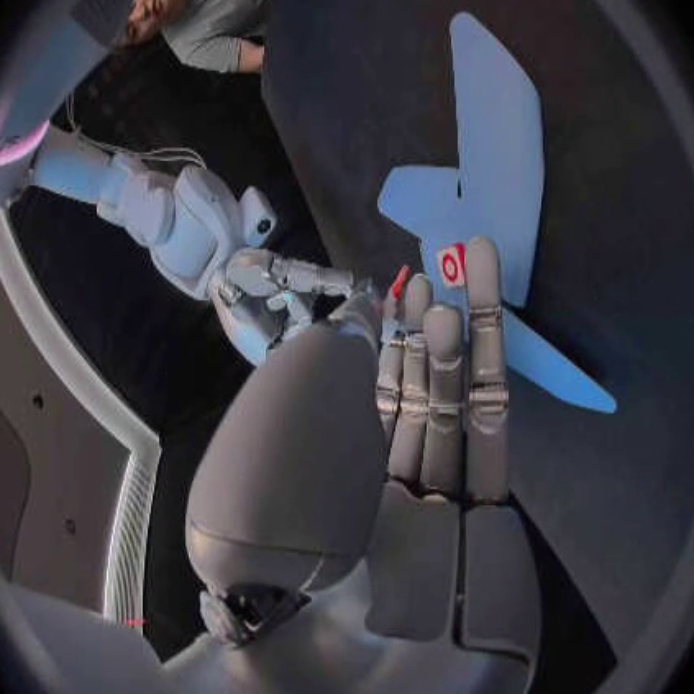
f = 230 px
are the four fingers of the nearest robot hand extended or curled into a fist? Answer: They're extended, not curled into a fist.
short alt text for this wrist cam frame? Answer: Grey robot hand reaching toward a blue bladed object
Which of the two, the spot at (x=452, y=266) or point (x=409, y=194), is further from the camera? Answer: Point (x=409, y=194), by depth.
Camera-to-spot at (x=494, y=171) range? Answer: It's 9 centimeters away.
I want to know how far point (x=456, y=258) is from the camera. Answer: Its depth is about 15 centimeters.
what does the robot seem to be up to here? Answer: It seems to be handling or assembling a blue bladed object, possibly a pinwheel, at a dark table.
